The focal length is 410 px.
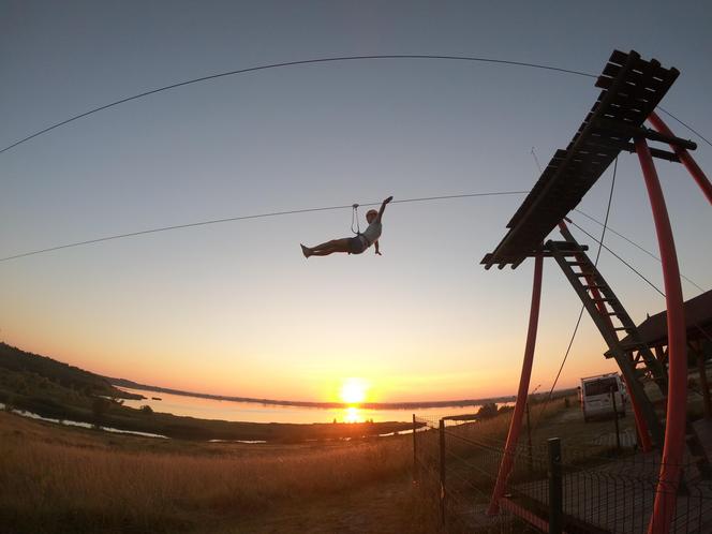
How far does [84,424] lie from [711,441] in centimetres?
6029

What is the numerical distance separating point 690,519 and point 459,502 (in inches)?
168

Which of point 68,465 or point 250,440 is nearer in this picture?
point 68,465

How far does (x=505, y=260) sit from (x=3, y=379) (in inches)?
3437

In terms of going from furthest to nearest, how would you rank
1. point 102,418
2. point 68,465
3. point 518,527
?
1. point 102,418
2. point 68,465
3. point 518,527

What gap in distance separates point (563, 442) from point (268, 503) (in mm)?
12070

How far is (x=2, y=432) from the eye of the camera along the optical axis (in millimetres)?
20672

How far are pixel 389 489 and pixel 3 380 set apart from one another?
80.8m

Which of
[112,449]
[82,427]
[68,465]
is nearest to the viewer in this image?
[68,465]

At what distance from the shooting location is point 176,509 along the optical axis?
10516 millimetres

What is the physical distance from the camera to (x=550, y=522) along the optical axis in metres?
3.86

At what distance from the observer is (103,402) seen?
57.9 meters

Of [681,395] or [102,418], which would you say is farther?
[102,418]

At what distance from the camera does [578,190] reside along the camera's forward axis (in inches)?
254

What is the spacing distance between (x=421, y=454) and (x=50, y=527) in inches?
400

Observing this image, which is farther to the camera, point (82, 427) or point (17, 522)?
point (82, 427)

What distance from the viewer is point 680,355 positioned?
4234 millimetres

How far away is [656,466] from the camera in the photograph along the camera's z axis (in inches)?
332

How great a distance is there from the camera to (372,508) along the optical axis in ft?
34.9

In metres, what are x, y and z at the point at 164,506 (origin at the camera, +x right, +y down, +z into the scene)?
(-4.85, 6.07, 10.37)

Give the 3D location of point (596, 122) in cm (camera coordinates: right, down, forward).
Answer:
(301, -181, 513)

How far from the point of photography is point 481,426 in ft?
87.2

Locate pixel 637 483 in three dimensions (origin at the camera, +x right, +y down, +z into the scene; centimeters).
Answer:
(540, 414, 786)
